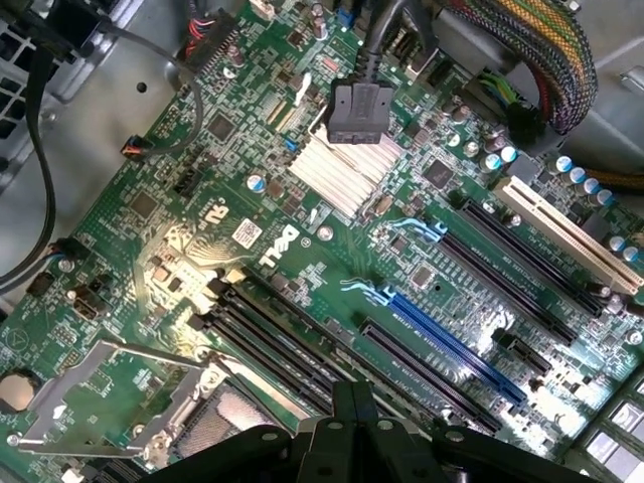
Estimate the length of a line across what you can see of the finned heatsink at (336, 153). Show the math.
Actual size ≈ 4.3 cm
Endpoints: (312, 134), (377, 185)
Apparent size = √((377 − 312)² + (185 − 134)²) = 83 px
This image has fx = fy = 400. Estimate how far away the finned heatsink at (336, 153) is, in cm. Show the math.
Distance = focal length × actual size ÷ apparent size = 400 × 4.3 ÷ 83 = 20.7 cm
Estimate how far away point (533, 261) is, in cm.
20.6
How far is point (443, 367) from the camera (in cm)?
21.7
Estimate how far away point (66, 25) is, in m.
0.154
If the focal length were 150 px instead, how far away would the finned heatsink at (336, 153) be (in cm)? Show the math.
Distance = focal length × actual size ÷ apparent size = 150 × 4.3 ÷ 83 = 7.8 cm
